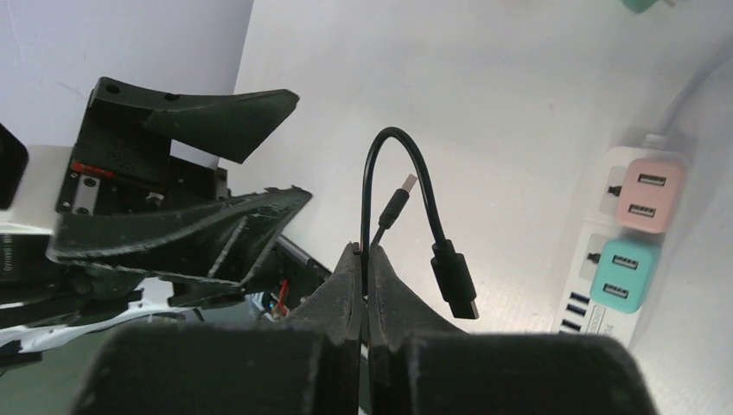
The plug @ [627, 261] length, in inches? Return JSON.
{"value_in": 1.6}

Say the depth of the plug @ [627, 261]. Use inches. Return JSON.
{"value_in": 8.5}

